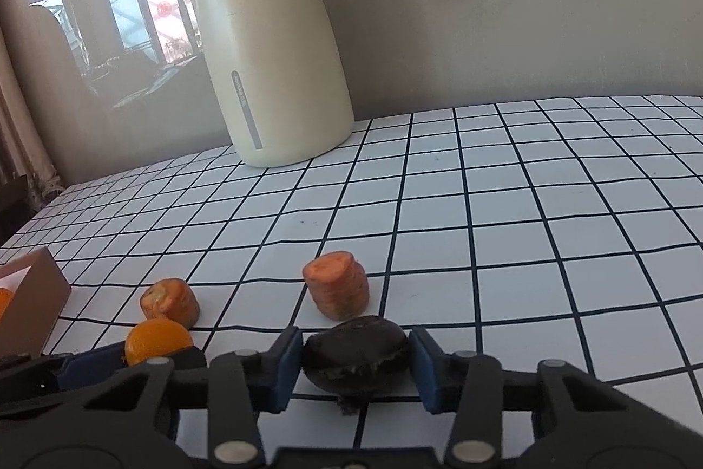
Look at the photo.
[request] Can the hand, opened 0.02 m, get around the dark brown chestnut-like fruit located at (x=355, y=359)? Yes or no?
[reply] No
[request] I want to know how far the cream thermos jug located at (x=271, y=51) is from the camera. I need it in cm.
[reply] 32.6
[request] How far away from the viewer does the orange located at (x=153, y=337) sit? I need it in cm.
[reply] 17.2
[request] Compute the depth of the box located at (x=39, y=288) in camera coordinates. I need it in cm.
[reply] 24.1
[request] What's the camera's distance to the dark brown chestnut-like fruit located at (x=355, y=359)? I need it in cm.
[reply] 12.5
